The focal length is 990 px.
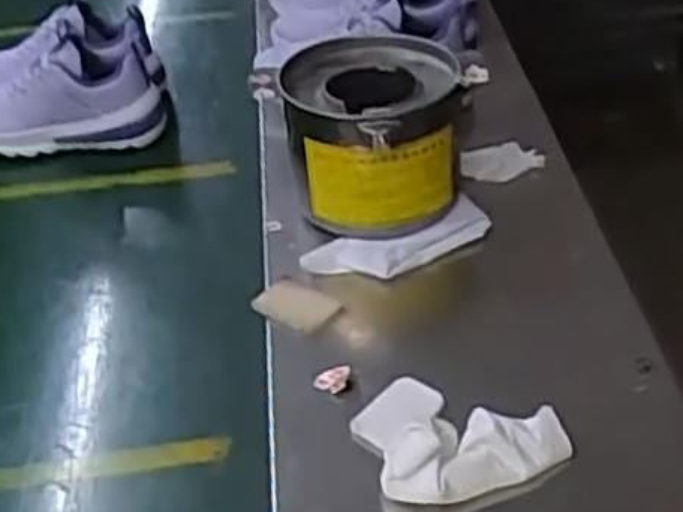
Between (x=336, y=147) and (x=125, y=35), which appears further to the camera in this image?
(x=125, y=35)

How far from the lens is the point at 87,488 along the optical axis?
0.646 m

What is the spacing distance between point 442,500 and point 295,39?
56.6 centimetres

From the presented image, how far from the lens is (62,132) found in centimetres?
95.2

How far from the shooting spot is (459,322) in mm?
723

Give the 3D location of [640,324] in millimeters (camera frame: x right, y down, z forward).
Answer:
(212, 48, 690)

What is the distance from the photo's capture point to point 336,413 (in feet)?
2.107

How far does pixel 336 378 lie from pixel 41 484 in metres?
0.199

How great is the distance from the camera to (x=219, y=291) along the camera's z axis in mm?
792

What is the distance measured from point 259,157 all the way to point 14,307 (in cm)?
25.9

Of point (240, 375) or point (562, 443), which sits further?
point (240, 375)

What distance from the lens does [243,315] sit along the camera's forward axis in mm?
773

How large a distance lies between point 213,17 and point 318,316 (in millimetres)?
578

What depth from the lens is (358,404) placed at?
639 millimetres

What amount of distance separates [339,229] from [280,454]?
22.1cm

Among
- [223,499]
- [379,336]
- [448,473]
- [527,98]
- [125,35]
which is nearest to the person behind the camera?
[448,473]

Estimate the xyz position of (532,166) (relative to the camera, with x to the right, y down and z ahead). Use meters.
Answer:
(0.166, -0.078, 0.854)

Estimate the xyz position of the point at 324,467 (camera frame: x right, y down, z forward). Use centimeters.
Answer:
(-1.0, 13.0, 60.7)

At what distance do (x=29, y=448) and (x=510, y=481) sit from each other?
0.319 meters

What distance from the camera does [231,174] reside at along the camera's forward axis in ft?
3.036

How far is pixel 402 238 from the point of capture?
761mm

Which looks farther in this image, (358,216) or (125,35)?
(125,35)

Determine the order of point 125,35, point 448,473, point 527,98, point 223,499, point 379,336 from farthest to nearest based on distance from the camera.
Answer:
point 527,98 → point 125,35 → point 379,336 → point 223,499 → point 448,473
